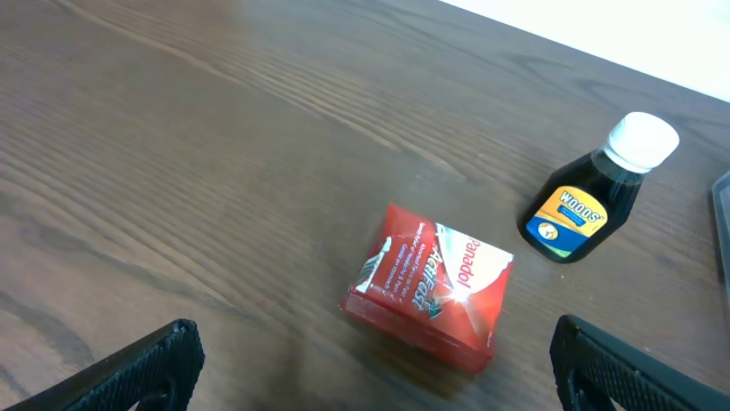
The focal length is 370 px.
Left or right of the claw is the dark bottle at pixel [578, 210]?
right
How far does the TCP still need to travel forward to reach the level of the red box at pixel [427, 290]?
3.6 inches
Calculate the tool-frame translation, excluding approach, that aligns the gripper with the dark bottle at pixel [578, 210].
right 5.3 inches, down 1.3 inches
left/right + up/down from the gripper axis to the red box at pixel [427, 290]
right 1.3 inches, down 2.3 inches
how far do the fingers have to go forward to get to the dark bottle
5.5 inches
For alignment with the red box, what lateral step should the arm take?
right 1.3 inches
